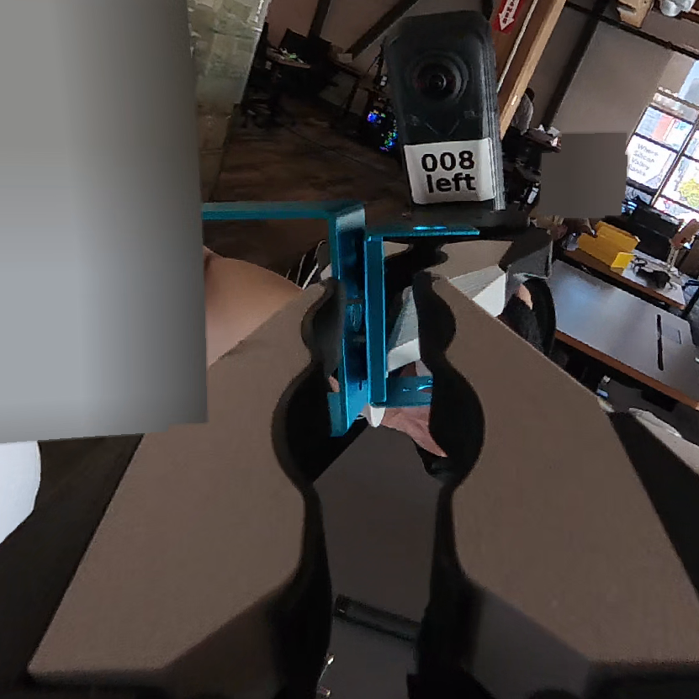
[INFO] point (502, 375) depth (from camera): 10 cm
[INFO] farther object (point (231, 430) | point (252, 686)): point (231, 430)
[INFO] larger camera distance point (98, 641) or point (537, 360): point (537, 360)
[INFO] lens-to-point (396, 26) distance: 27 cm
[INFO] point (502, 375)–point (98, 641) distance: 6 cm
[INFO] point (231, 430) to point (396, 26) straight line: 23 cm
[INFO] sensor-to-point (640, 517) distance: 8 cm
[INFO] point (640, 517) → point (252, 686) length: 5 cm
